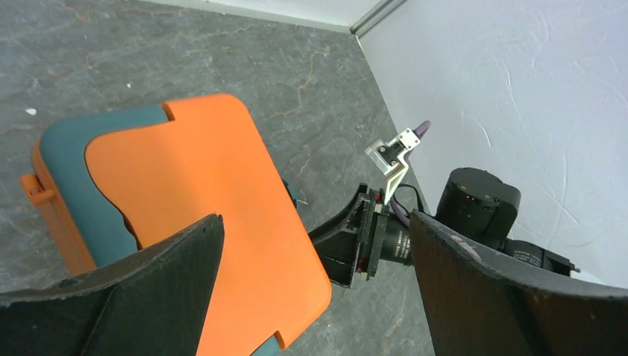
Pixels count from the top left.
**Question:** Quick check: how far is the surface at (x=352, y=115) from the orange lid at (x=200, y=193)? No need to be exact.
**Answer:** Approximately 18 in

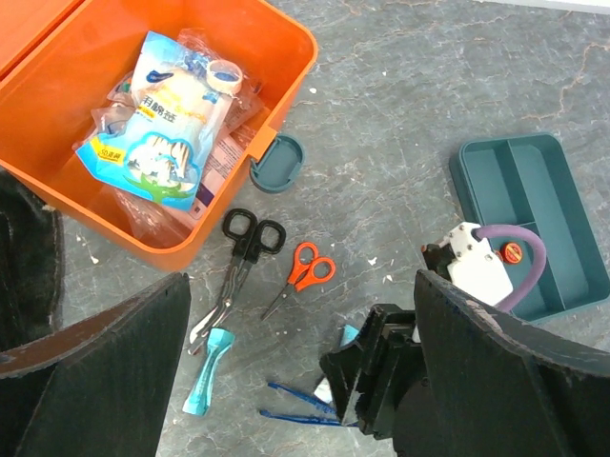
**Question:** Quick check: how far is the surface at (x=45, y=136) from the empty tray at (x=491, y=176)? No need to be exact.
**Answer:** Approximately 19 in

